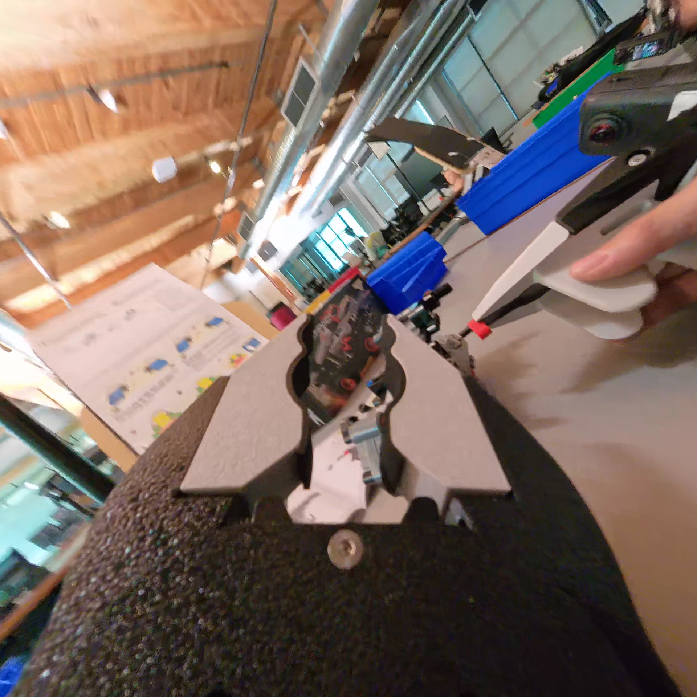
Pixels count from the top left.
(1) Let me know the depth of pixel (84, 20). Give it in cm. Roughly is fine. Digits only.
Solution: 194
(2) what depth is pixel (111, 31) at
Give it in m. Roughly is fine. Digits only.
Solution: 2.02
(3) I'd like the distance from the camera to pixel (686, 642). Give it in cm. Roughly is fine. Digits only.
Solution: 9
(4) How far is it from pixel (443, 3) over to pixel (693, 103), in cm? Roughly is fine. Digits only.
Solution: 665
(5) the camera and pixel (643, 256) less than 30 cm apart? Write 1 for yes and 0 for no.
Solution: 1
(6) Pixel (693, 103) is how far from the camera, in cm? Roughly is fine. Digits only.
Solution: 16
